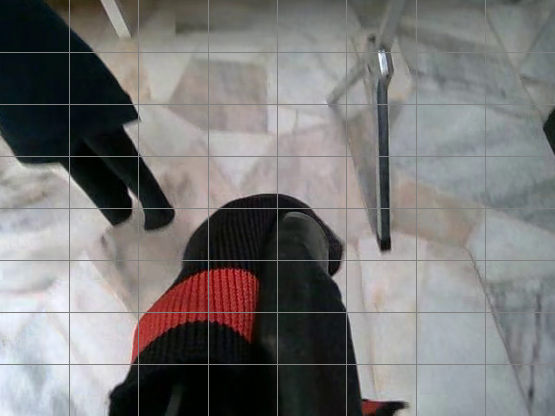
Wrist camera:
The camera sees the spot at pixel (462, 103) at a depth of 92.6 centimeters.
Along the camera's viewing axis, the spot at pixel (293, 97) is 95.9 centimeters out.
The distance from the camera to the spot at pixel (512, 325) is 66.8 centimeters.
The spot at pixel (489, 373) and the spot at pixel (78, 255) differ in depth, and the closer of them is the spot at pixel (489, 373).
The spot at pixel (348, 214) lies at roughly 79.4 centimeters from the camera.
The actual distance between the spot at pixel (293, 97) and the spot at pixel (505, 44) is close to 64.7 centimeters.
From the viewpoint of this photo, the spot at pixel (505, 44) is 101.5 centimeters away.
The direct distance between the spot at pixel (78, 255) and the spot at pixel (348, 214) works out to 60.2 centimeters.
